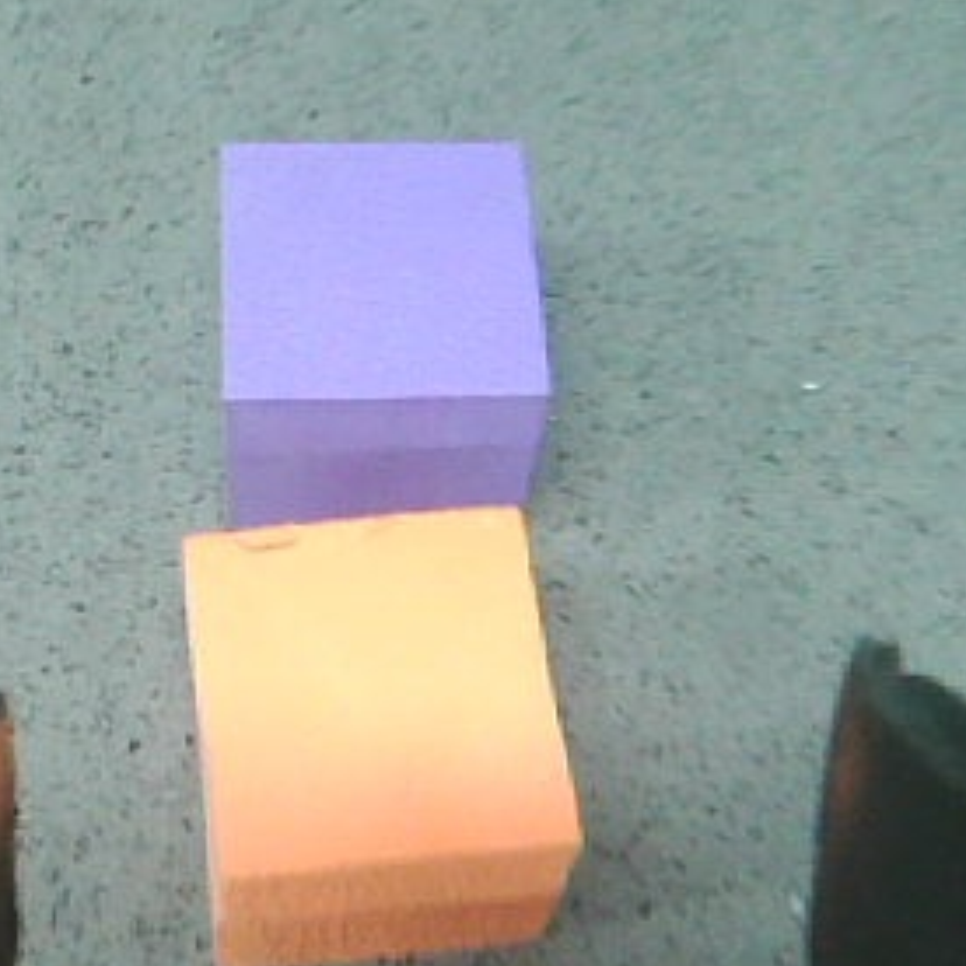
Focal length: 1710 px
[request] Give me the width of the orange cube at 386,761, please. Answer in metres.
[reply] 0.057
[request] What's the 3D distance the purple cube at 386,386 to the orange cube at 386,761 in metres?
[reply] 0.071
